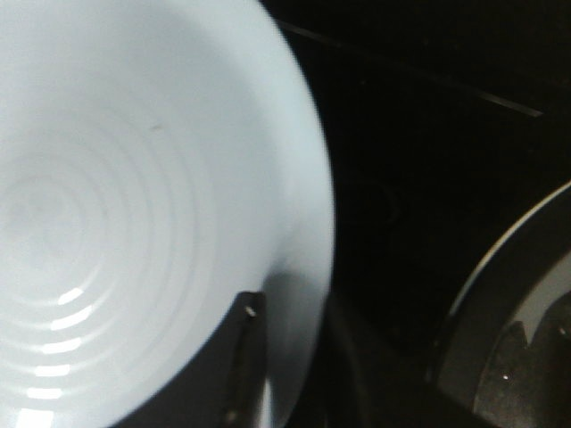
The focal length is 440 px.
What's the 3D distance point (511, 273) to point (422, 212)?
0.027 m.
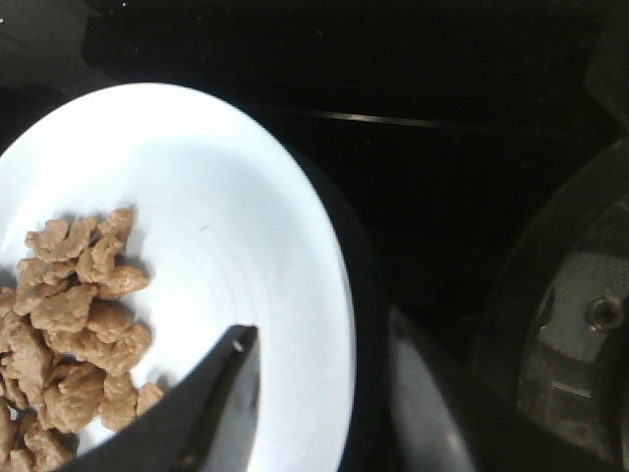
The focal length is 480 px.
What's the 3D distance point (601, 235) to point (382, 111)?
0.078 m.
